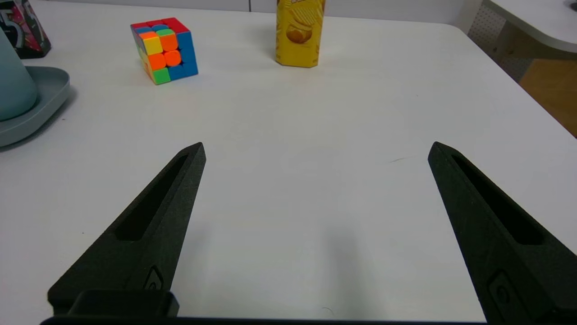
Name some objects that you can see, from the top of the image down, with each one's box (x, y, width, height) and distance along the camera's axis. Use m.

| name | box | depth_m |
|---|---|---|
| yellow container | [276, 0, 49, 68] | 0.364 |
| black and red box | [0, 0, 51, 59] | 0.367 |
| rubik's cube | [131, 18, 67, 66] | 0.339 |

